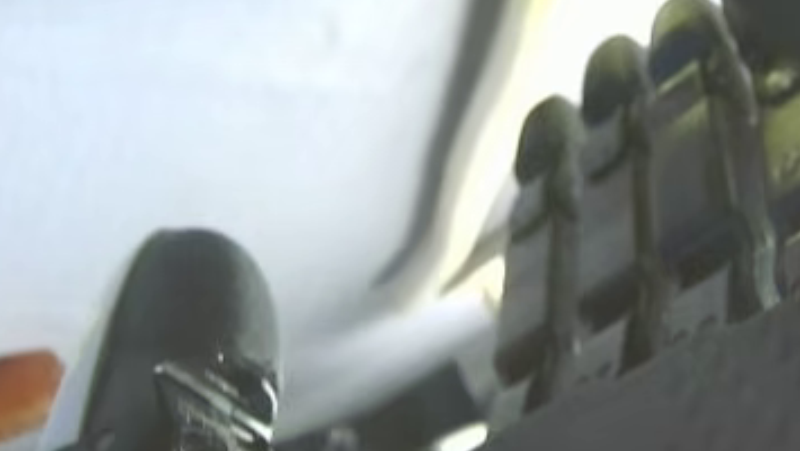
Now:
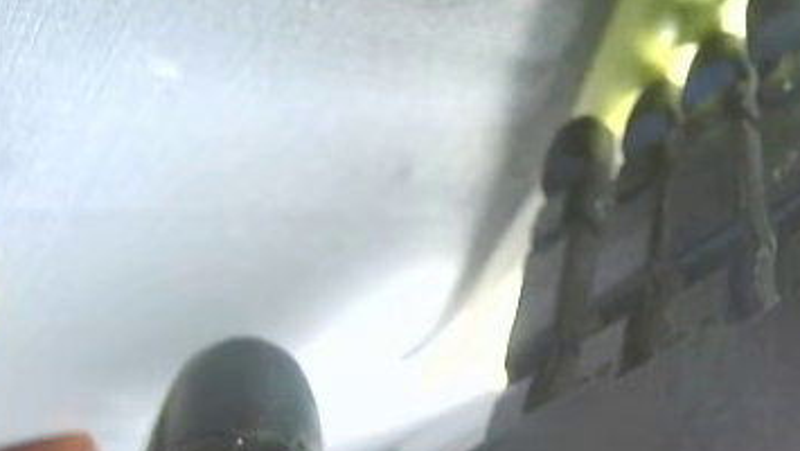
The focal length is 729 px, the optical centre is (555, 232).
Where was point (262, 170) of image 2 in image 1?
[163, 14]
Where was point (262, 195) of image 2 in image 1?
[172, 50]
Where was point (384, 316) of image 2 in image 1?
[355, 220]
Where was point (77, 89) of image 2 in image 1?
out of view
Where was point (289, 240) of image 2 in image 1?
[220, 114]
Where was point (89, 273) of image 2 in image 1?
out of view
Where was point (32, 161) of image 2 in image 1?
out of view
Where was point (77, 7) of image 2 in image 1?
out of view
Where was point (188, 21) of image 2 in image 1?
out of view
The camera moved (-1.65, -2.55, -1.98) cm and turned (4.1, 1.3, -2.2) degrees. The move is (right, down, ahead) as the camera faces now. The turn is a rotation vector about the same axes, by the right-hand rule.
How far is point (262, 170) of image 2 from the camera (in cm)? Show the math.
Match in image 1: (163, 14)
Lens distortion: small
Without the rotation = (163, 14) rotated by (-4.1, -1.3, 2.2) degrees = (157, 52)
Disparity in y = 52 − 170 = -118 px
Pixels from centre = 52 − 232 = -180 px
Depth = (focal length × move down − pixels from centre × move ahead) ÷ disparity = (729 × (-2.55) − (-180) × (-1.98)) ÷ (-118) = (-1858.95 − 356.4) ÷ (-118) = -2215.35 ÷ (-118) = 18.8 cm
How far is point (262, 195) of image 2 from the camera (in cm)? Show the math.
Match in image 1: (172, 50)
Lens distortion: small
Without the rotation = (172, 50) rotated by (-4.1, -1.3, 2.2) degrees = (163, 88)
Disparity in y = 88 − 195 = -107 px
Pixels from centre = 88 − 232 = -144 px
Depth = (focal length × move down − pixels from centre × move ahead) ÷ disparity = (729 × (-2.55) − (-144) × (-1.98)) ÷ (-107) = (-1858.95 − 285.12) ÷ (-107) = -2144.07 ÷ (-107) = 20.0 cm
